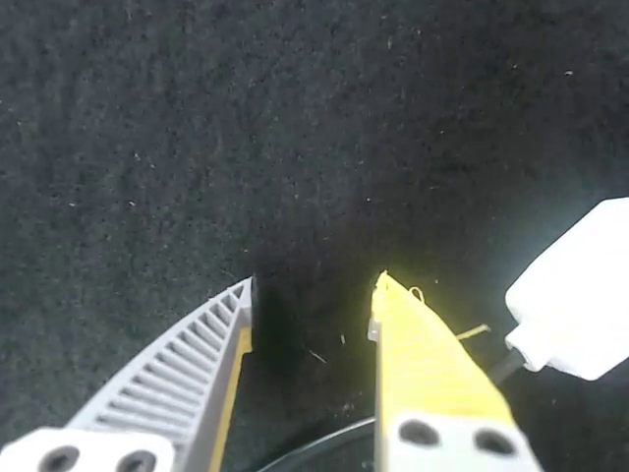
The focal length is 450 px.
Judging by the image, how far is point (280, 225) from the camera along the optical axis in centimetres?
12.8

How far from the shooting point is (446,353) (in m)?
0.092

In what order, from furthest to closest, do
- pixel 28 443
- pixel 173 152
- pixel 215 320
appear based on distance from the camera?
pixel 173 152, pixel 215 320, pixel 28 443

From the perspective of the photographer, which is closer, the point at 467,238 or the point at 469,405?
the point at 469,405

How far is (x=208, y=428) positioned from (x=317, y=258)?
59 mm

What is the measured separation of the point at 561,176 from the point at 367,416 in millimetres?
92

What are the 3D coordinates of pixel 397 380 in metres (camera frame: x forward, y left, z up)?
(0.087, -0.018, -0.029)

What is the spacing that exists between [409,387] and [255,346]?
54mm

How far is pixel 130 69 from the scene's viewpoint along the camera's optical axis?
12.4 centimetres

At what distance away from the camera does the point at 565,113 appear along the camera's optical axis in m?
0.137

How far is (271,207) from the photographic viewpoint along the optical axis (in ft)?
0.418

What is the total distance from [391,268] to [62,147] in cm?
9.8

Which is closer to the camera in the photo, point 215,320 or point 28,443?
point 28,443

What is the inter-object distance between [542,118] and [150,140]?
4.55 inches

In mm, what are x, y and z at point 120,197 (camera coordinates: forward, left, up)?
(123, 50, 9)

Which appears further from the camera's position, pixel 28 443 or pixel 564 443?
pixel 564 443

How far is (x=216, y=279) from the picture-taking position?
12.6 cm

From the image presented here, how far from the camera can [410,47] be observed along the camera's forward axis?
0.133 meters

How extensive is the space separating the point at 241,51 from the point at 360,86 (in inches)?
1.40

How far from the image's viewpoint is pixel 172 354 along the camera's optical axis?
9.3 cm

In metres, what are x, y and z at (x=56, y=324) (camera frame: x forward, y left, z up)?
(0.122, 0.067, -0.026)

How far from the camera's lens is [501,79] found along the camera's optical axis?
0.444ft

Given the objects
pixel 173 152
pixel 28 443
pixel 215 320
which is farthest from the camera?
pixel 173 152
